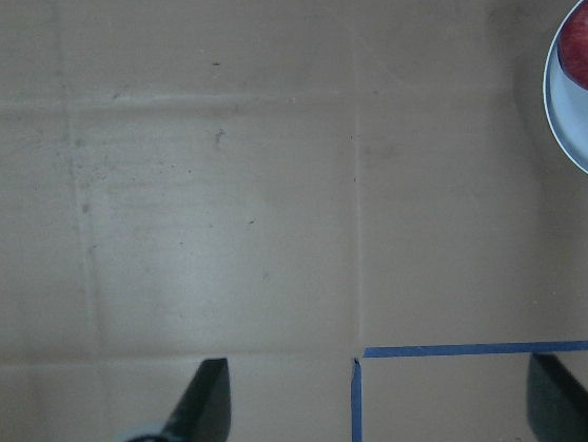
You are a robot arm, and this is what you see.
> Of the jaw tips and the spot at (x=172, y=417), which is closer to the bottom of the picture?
the spot at (x=172, y=417)
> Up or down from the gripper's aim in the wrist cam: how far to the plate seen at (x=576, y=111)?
up by 10.0 centimeters
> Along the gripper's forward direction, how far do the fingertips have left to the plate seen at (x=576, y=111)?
27.2 centimeters
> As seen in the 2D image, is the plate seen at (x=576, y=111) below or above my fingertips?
above
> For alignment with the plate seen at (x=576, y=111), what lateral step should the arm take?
right by 18.9 centimeters
